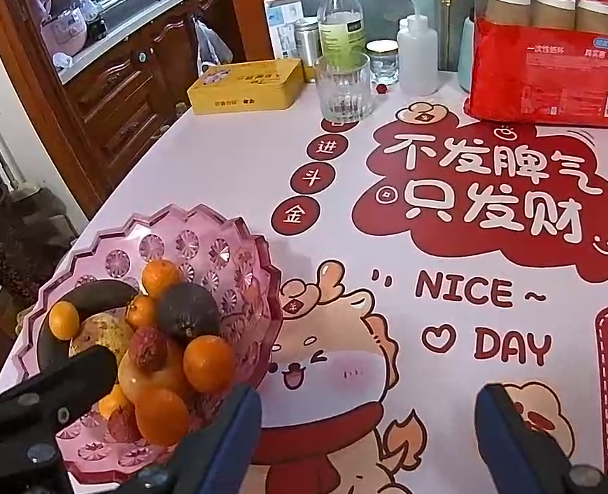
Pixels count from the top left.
please estimate depth for point (264, 351)
A: 23 in B: 12 in C: 45 in D: 87 in
B
Of the two, point (433, 149) and point (139, 52), which is closest to the camera?
A: point (433, 149) B: point (139, 52)
A
distance from camera to point (214, 16)?
A: 34 in B: 75 in C: 16 in
B
If you measured straight from point (31, 461) to point (520, 39) with a ruler, what would you get?
A: 98 in B: 23 in C: 48 in
B
Estimate depth: point (31, 461).
A: 2 in B: 3 in C: 8 in D: 5 in
B
